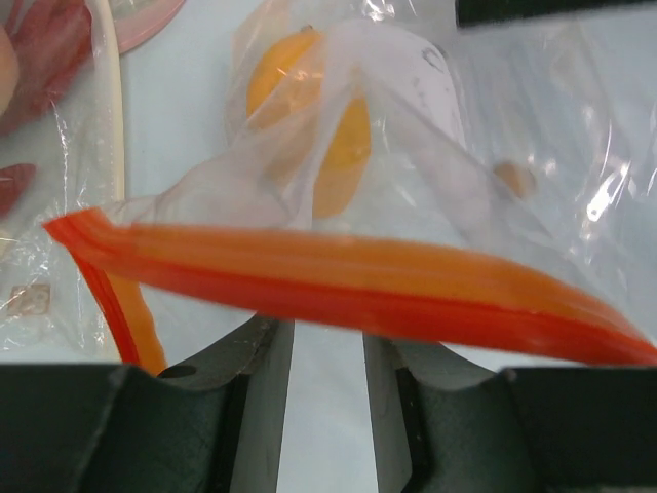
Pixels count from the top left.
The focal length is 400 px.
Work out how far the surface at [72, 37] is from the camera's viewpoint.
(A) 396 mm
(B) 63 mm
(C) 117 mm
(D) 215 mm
D
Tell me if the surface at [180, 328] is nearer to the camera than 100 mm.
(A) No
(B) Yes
A
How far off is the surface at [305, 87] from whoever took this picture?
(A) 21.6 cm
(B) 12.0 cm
A
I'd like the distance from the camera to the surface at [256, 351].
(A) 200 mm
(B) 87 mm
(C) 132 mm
B
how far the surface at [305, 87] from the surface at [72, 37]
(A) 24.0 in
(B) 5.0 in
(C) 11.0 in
B
